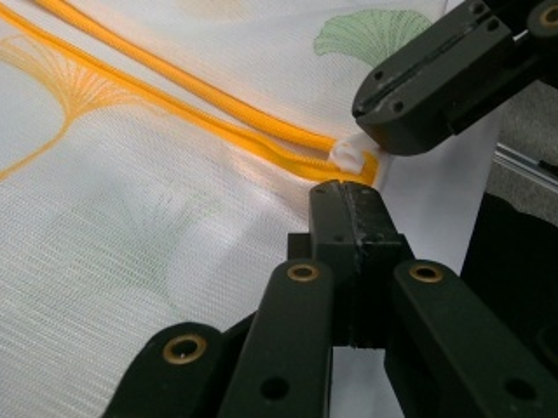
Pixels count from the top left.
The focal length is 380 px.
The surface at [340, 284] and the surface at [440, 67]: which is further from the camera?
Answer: The surface at [440, 67] is the farther one.
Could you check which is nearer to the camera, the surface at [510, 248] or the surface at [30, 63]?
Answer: The surface at [30, 63] is closer to the camera.
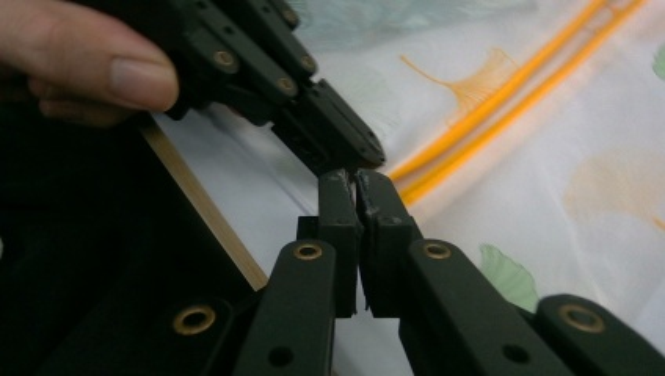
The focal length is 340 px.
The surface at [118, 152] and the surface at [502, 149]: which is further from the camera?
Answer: The surface at [118, 152] is the farther one.
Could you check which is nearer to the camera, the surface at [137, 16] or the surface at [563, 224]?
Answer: The surface at [137, 16] is closer to the camera.
